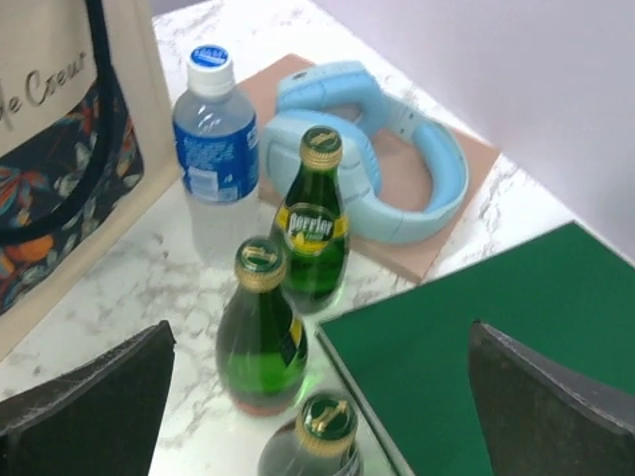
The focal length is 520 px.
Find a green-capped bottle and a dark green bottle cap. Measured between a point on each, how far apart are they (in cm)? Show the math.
Green-capped bottle: pixel (262, 340), depth ≈ 32.2 cm
Dark green bottle cap: pixel (262, 263), depth ≈ 28.0 cm
Gap in the image plane ≈ 4.8 cm
Depth gap = 32.2 − 28.0 = 4.2 cm
Distance = √(gap in the image plane² + depth gap²) = √(4.8² + 4.2²) = 6.4 cm
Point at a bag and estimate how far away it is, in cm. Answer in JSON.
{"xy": [39, 140], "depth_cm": 36.3}
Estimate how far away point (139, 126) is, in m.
0.467
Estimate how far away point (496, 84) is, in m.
0.583
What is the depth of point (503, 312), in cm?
47.2
